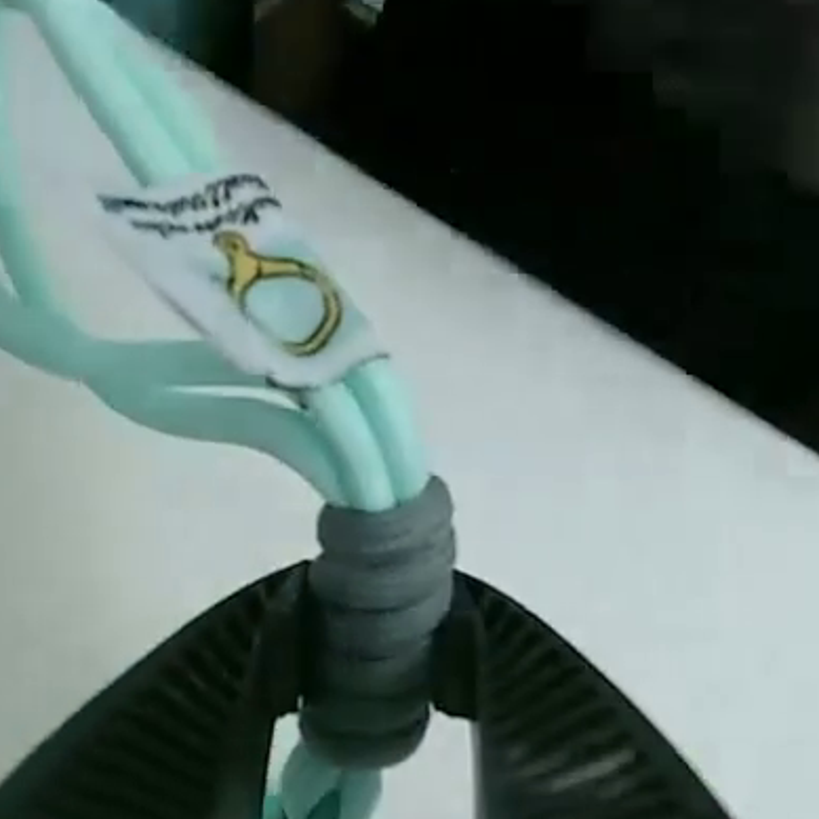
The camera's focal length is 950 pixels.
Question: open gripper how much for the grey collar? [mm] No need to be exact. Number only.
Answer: 17

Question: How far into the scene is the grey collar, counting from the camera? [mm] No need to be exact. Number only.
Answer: 121

